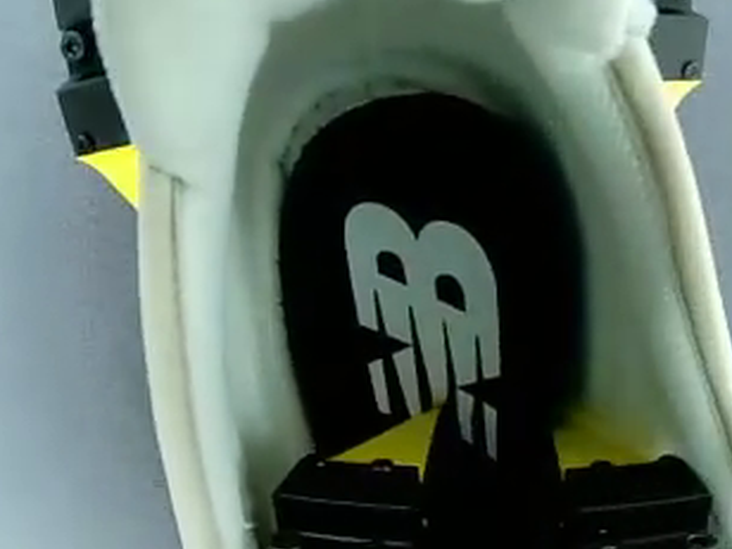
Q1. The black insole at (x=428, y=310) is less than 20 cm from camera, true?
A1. Yep.

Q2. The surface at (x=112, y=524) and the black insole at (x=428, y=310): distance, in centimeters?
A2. 14.8

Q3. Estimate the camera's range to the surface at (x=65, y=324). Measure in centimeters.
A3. 14.6

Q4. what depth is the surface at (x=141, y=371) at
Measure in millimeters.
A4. 145

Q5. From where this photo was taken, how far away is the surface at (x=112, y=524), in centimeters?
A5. 15.2

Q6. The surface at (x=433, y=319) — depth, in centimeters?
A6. 10.2

